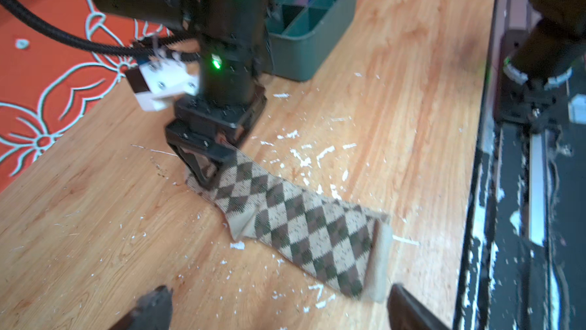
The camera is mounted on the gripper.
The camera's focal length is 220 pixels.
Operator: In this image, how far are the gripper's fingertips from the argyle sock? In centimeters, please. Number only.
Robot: 17.5
